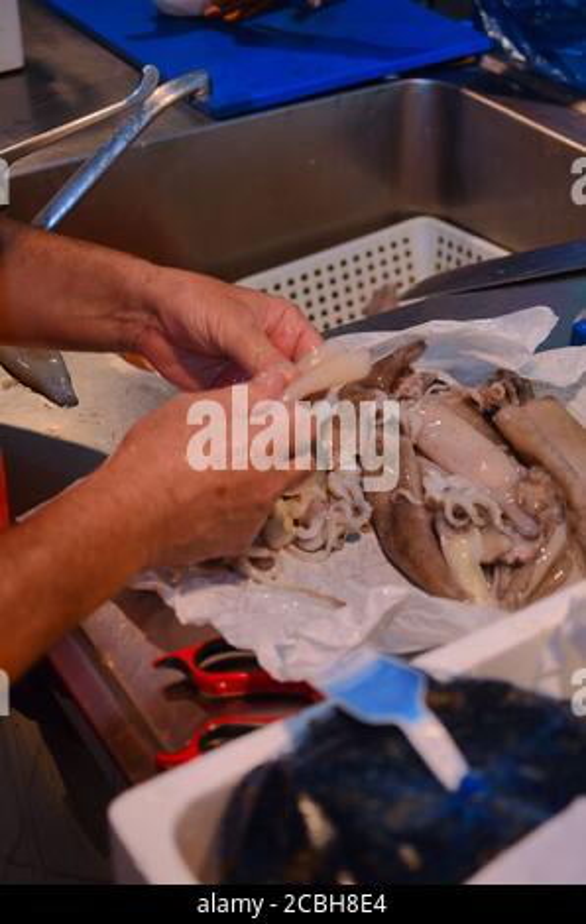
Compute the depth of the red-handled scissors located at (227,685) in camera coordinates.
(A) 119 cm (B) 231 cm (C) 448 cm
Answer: (A) 119 cm
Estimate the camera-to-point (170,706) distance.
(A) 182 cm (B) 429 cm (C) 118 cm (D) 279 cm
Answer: (C) 118 cm
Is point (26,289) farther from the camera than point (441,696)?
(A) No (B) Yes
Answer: (B) Yes
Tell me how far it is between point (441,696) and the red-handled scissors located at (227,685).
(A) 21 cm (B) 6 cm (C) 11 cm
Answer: (A) 21 cm
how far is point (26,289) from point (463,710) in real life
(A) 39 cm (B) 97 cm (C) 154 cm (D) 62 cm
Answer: (D) 62 cm
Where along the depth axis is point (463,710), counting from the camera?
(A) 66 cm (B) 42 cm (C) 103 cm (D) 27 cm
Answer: (C) 103 cm
